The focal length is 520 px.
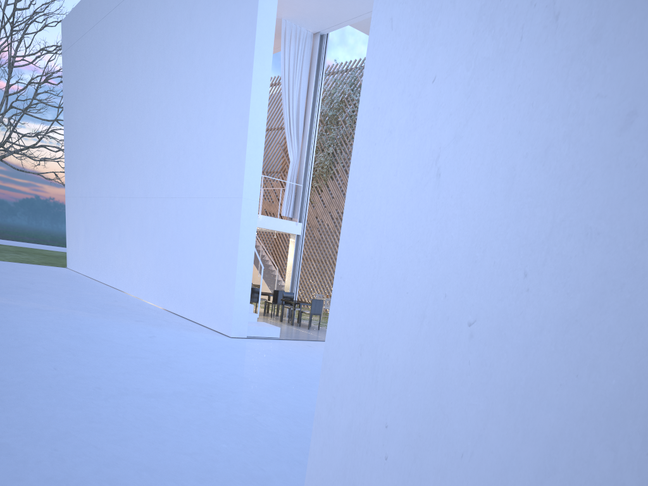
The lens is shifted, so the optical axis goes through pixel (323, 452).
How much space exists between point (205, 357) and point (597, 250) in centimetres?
411

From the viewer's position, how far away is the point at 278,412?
3251 mm

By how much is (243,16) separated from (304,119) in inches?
103

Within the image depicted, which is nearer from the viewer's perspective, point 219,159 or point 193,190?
point 219,159

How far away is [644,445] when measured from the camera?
66cm

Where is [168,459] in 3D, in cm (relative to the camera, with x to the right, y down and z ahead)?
(-69, 3, 231)

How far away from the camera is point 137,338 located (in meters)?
4.84

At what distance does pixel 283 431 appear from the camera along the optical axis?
2901 mm

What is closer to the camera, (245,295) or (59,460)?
(59,460)

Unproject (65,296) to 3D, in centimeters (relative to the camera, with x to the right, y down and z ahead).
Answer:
(-342, -206, 688)

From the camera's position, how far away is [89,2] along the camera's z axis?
27.2ft

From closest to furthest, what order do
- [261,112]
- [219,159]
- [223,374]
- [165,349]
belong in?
[223,374]
[165,349]
[261,112]
[219,159]

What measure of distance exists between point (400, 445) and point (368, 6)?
7.22 m

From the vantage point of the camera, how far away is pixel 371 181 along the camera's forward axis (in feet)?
3.26

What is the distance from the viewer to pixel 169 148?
253 inches

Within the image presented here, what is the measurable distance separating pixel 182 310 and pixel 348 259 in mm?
5988

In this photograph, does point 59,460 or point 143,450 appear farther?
point 143,450

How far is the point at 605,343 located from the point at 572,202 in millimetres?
198

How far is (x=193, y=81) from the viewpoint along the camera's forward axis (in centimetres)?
576

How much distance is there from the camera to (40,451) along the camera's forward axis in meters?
2.19

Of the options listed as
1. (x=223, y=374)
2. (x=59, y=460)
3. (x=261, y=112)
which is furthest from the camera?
(x=261, y=112)

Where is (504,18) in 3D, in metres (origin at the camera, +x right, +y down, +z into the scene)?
(0.26, -0.63, 0.75)

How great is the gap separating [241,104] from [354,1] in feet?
7.70
